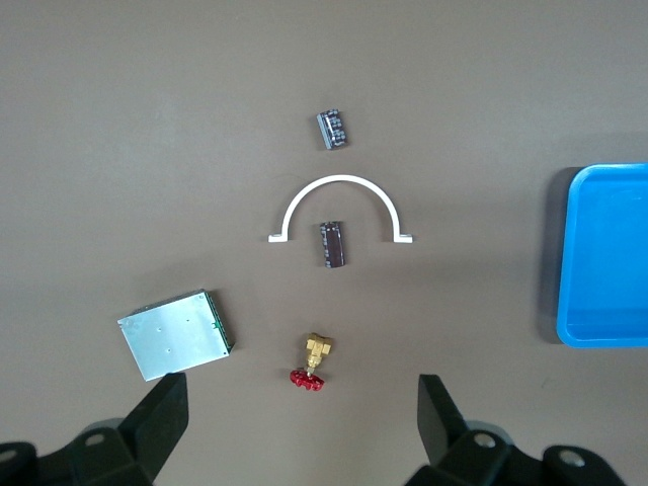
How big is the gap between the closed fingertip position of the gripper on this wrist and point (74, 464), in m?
0.09

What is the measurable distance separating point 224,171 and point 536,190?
441mm

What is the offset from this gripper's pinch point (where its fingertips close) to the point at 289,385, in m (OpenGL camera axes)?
(-0.048, -0.150, -0.437)

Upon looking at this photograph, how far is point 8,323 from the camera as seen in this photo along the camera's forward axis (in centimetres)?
57.6

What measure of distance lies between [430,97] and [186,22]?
337 millimetres

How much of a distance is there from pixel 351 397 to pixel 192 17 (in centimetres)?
58.2

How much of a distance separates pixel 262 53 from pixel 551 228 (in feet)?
1.55

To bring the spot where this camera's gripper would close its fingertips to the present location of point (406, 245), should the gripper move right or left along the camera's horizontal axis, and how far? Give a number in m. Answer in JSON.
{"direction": "right", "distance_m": 0.124}

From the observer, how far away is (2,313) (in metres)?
0.57

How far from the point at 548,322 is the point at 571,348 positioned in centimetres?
6.0

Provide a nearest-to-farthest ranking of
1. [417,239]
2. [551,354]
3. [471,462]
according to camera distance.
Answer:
1. [471,462]
2. [417,239]
3. [551,354]

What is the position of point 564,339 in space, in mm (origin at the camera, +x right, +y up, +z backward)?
(343, -134, -563)

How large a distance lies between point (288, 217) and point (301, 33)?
0.24 metres

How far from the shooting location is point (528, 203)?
55.8cm

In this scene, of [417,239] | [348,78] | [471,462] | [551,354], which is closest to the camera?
[471,462]

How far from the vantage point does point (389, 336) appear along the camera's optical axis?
23.23 inches

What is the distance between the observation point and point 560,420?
622 millimetres

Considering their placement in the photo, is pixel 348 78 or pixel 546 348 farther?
pixel 546 348

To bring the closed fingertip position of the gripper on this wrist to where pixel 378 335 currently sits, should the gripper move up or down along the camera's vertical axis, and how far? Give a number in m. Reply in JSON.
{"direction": "down", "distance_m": 0.070}

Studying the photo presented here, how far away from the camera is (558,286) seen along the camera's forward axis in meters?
0.58

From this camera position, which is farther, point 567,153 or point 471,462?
point 567,153

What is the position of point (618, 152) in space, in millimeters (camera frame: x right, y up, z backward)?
(409, 134, -547)

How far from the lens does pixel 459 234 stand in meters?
0.56

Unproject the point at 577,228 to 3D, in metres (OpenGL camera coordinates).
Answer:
(0.363, 0.028, -0.564)

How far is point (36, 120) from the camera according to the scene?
527 mm

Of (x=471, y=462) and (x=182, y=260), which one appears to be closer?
(x=471, y=462)

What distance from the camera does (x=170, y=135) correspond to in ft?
1.75
